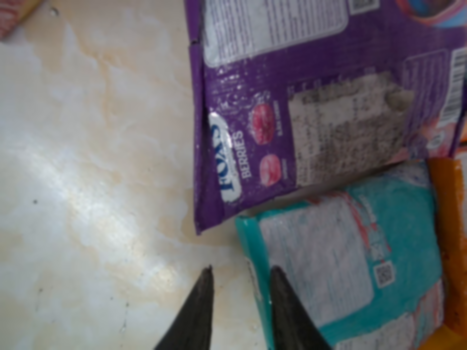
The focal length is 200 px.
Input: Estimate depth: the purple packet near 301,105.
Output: approximately 8.9 cm
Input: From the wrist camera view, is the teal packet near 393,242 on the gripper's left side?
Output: no
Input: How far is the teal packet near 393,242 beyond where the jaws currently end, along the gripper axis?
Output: approximately 2.3 cm
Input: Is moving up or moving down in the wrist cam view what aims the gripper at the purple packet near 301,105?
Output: up
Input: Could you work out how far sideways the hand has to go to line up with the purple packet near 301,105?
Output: 2.9 cm to the right
